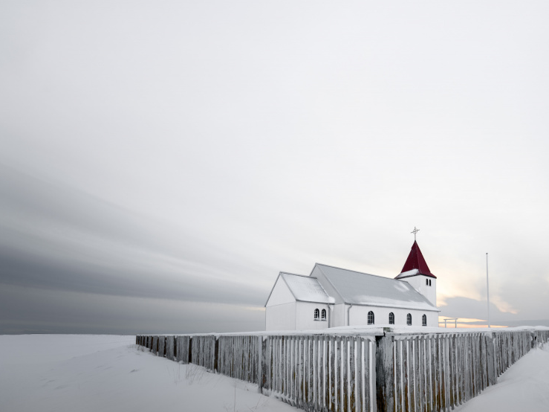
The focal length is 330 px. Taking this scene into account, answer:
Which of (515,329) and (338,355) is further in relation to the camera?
(515,329)

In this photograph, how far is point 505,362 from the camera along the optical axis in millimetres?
8511

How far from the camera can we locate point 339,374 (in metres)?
5.41

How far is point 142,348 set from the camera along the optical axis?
990 inches

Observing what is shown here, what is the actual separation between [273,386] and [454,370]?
12.5ft

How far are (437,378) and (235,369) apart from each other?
5.95 metres

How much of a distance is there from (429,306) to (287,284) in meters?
19.6

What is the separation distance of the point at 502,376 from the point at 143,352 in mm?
21320

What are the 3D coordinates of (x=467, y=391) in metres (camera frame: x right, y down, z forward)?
(4.03, 3.91, 6.52)

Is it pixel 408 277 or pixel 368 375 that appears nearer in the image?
pixel 368 375

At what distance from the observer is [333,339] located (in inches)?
225

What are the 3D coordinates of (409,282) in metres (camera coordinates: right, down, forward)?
(17.28, 10.10, 40.99)

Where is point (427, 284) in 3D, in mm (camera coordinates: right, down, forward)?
(19545, 10276, 40833)

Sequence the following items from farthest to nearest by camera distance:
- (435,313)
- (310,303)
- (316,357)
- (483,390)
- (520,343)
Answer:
1. (435,313)
2. (310,303)
3. (520,343)
4. (483,390)
5. (316,357)

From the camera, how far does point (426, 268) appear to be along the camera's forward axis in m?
41.7

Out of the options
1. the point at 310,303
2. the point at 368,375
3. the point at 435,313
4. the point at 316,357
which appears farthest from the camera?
the point at 435,313

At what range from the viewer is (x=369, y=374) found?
15.8 ft

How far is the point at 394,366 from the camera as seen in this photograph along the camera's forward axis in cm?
484

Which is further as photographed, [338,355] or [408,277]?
[408,277]

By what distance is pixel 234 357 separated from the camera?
387 inches

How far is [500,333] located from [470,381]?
8.13ft

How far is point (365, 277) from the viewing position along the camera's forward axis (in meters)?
35.6

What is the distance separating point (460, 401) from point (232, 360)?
630 centimetres
